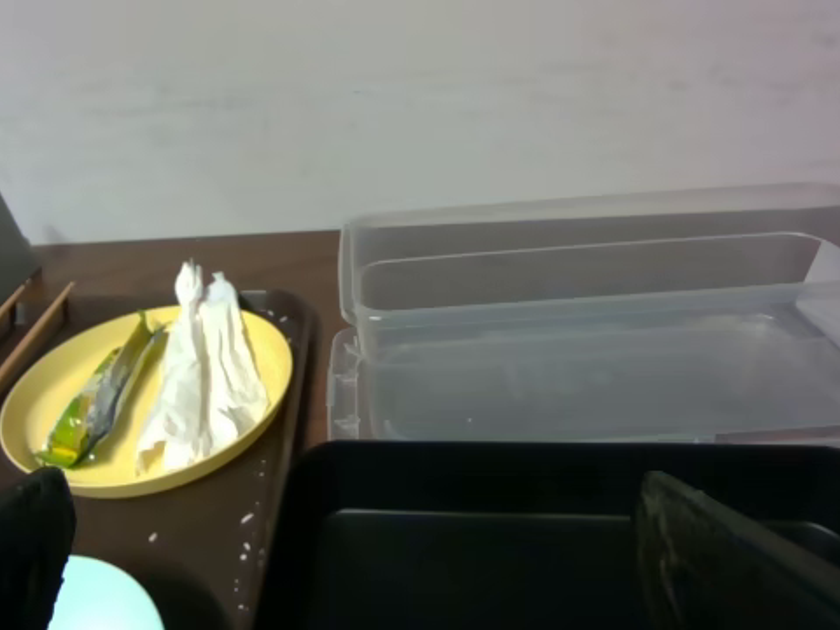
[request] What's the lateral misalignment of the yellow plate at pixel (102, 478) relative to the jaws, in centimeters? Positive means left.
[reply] +13.8
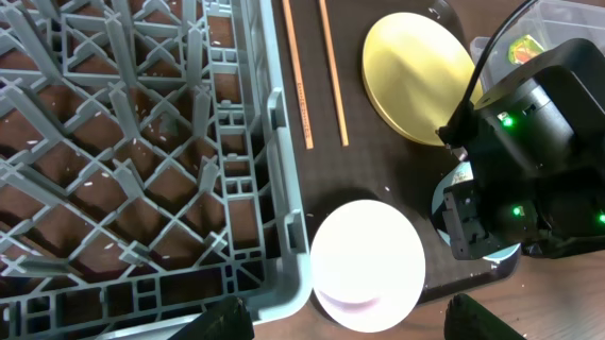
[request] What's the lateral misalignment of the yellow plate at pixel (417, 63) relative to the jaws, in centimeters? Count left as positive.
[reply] -9.7
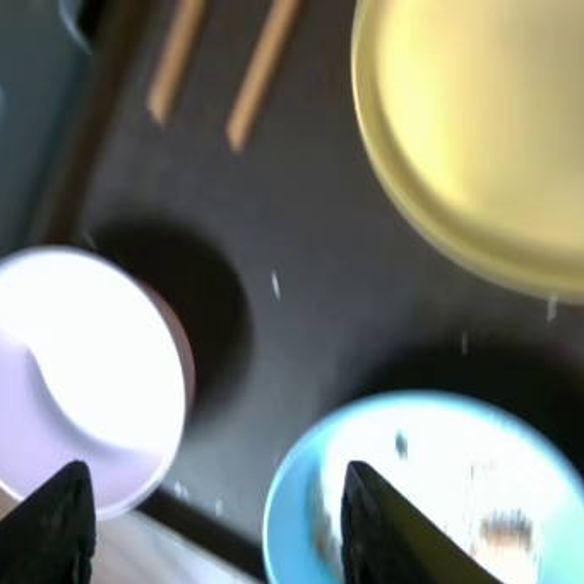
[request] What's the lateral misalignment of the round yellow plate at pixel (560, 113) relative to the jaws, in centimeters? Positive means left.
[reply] -13.6
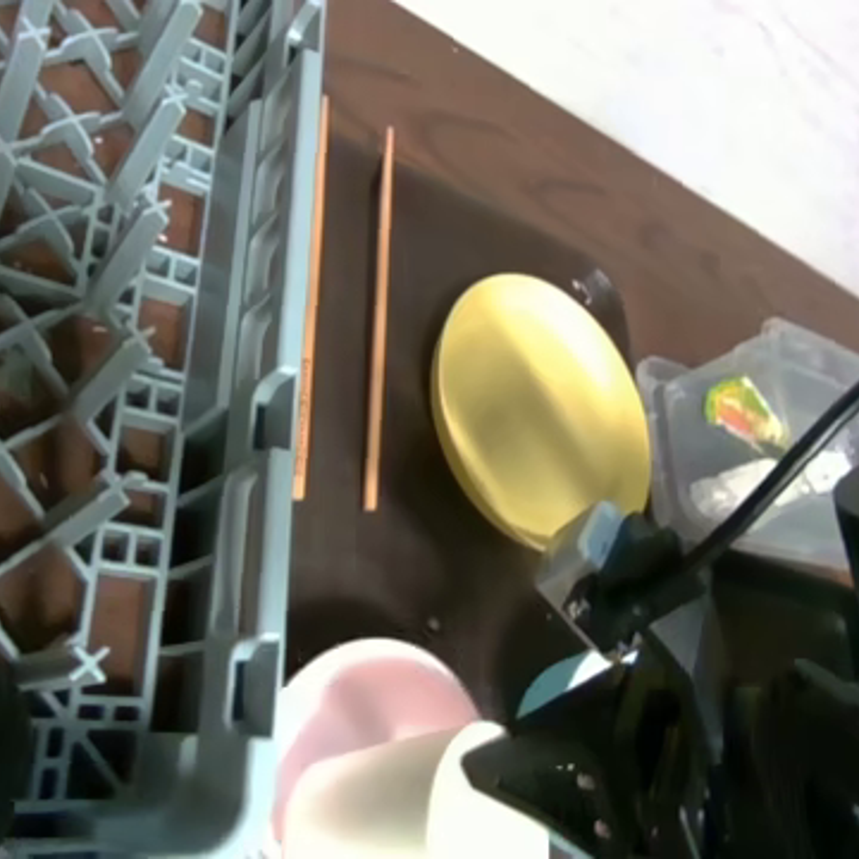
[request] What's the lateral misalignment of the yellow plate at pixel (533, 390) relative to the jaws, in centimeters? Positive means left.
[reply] -9.6
